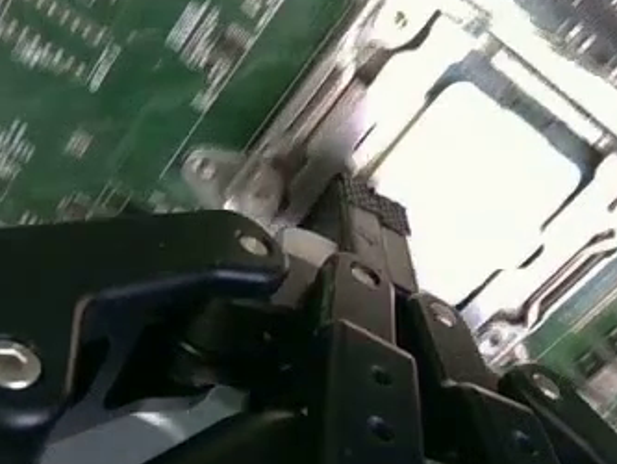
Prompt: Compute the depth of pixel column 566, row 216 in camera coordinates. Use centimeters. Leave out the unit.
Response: 16.7

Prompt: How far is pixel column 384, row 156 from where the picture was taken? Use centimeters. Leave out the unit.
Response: 15.8

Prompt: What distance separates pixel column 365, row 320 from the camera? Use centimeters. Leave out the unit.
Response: 11.2

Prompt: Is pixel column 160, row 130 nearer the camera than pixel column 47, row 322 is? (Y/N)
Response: N

